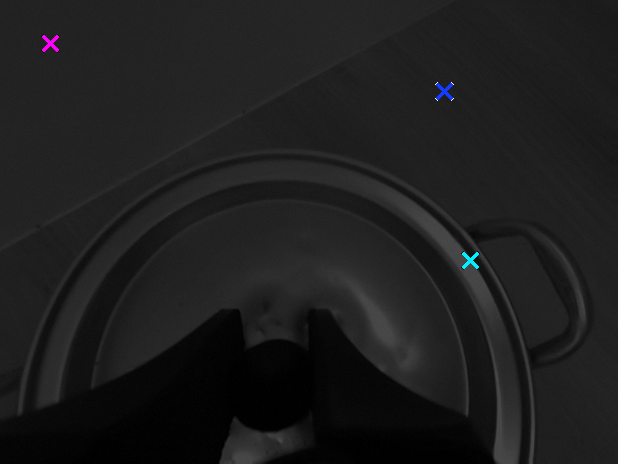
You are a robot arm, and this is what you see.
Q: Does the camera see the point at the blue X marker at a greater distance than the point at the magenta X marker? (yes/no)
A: Yes.
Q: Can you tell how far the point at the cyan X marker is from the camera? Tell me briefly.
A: About 0.133 meters from the camera.
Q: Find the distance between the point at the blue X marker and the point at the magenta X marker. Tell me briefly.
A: Looks like 0.223 meters.
